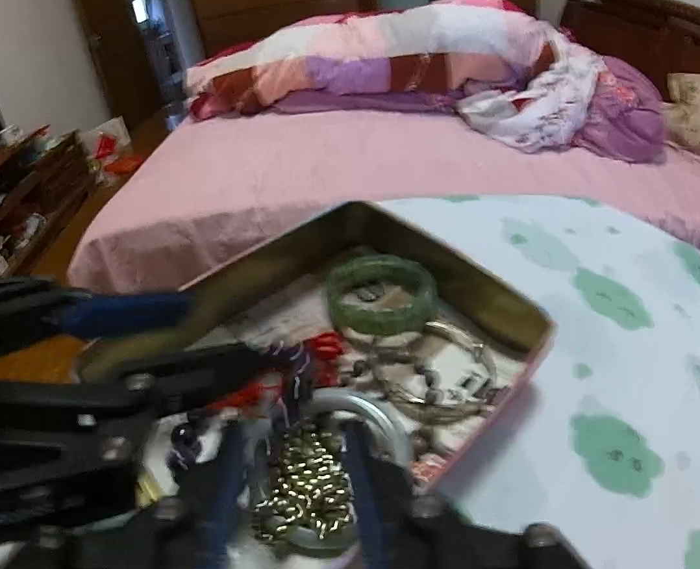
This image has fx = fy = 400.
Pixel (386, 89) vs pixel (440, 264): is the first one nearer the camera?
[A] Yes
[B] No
B
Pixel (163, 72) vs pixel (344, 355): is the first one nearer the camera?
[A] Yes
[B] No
B
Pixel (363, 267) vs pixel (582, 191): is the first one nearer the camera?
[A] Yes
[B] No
A
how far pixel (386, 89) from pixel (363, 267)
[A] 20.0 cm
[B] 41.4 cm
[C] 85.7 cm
C
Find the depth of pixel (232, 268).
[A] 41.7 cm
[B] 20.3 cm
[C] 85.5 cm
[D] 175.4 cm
B
